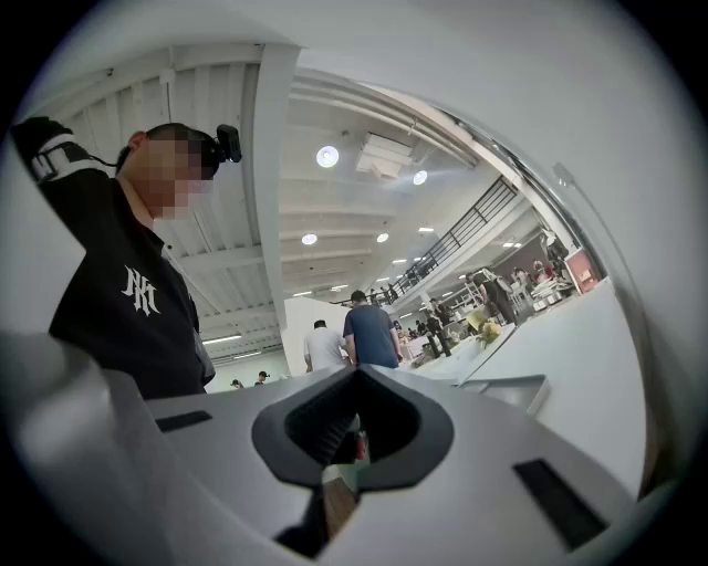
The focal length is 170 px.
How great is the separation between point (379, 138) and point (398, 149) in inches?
25.84

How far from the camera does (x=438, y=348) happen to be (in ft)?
3.793

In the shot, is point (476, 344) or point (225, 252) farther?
point (225, 252)

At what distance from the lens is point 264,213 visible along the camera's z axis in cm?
144.3

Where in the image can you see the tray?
(514, 391)

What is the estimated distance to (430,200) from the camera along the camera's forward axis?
533.8 cm

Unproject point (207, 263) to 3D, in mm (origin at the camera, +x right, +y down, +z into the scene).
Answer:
(-2048, -275, 1816)

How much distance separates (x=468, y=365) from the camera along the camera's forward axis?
0.704 meters

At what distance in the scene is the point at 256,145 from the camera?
0.892 m

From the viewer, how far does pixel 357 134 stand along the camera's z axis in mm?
3122

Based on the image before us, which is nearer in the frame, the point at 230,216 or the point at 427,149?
the point at 230,216

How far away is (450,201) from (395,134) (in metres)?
2.983

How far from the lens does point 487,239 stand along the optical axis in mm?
4178

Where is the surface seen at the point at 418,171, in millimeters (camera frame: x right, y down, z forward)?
(1863, -3429, 4388)

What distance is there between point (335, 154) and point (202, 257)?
3550mm

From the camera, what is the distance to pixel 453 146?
11.041ft

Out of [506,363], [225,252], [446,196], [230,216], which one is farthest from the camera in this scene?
[446,196]

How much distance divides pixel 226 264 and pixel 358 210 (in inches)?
161.23
